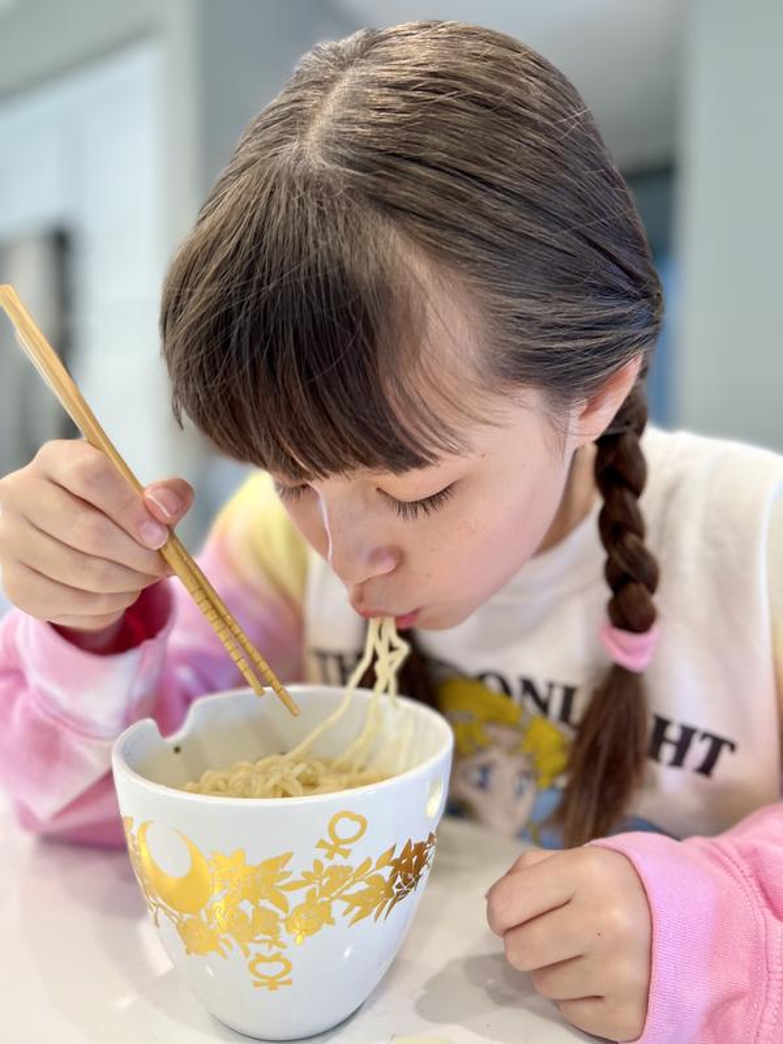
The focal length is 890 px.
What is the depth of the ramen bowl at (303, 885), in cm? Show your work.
Endpoints: (292, 686), (290, 1039)
Physical size ~ 16.0 cm
Apparent size = sqrt((292 - 290)**2 + (1039 - 686)**2) = 353 px
Distance from the camera = focal length * physical size / apparent size = 890 * 16.0 / 353 = 40.3 cm
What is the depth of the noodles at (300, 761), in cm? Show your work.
Endpoints: (195, 794), (392, 620)
Physical size ~ 15.4 cm
Apparent size = sqrt((392 - 195)**2 + (794 - 620)**2) = 263 px
Distance from the camera = focal length * physical size / apparent size = 890 * 15.4 / 263 = 52.1 cm
